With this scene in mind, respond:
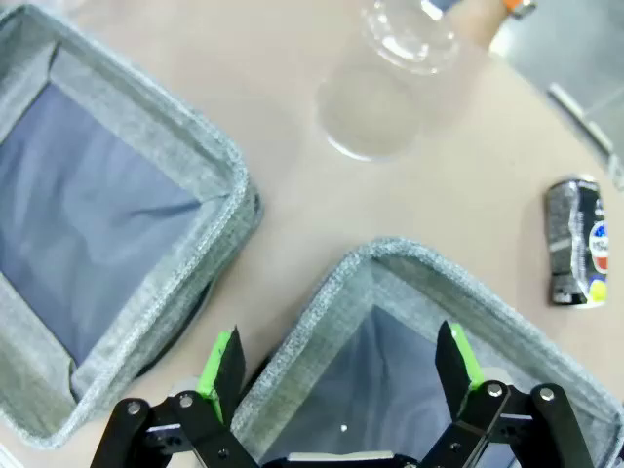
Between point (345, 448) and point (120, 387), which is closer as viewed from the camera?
point (120, 387)

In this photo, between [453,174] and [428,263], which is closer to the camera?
[428,263]

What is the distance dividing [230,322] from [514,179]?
262mm

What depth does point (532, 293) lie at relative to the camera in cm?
26.7

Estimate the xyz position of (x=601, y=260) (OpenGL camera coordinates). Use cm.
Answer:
(24.5, -1.6, -23.1)

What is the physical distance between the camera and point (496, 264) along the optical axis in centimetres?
26.6

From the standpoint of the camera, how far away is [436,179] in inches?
10.61

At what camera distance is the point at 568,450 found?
6.6cm

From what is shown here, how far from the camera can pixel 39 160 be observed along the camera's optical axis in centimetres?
23.4

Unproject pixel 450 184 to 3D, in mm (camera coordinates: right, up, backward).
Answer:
(112, 45, -270)

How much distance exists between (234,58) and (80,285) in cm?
21.7

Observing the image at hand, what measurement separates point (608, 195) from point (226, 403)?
0.413m

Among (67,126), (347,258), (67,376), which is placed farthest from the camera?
(67,126)

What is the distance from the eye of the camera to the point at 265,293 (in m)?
0.246

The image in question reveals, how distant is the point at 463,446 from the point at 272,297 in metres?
0.182

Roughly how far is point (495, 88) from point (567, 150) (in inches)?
3.99

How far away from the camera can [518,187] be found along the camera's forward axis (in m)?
0.278

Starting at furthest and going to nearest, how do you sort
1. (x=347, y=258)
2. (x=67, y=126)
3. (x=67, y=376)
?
(x=67, y=126) → (x=67, y=376) → (x=347, y=258)

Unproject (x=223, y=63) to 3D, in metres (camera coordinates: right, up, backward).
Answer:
(-0.071, 0.146, -0.266)

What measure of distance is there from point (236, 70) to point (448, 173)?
0.627 ft

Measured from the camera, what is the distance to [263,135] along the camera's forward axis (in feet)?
0.855

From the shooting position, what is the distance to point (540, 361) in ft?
0.640

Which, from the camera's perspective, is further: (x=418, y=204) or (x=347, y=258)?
(x=418, y=204)
